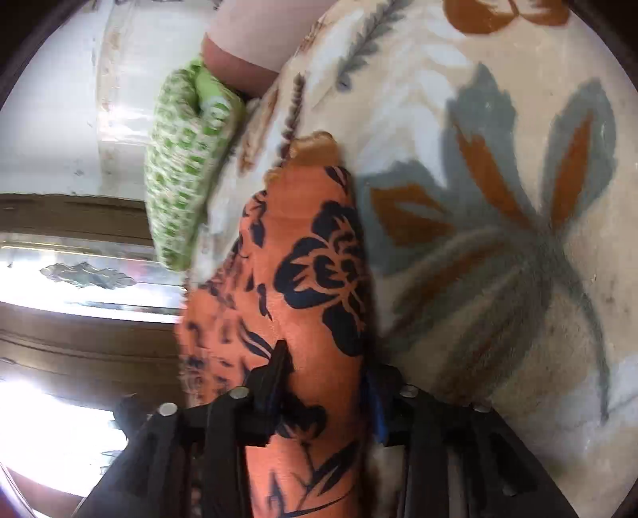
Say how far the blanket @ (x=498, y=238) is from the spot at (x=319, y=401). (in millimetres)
About 88 millimetres apart.
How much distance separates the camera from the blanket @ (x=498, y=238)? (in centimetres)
I'd say 6.7 centimetres.
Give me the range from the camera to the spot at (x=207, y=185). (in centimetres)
That's 42.9 centimetres.
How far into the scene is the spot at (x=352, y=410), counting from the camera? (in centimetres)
It's roughly 9.0 centimetres from the lens.
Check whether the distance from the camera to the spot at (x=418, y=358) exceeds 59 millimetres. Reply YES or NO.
YES
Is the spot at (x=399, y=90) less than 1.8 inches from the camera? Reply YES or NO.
NO
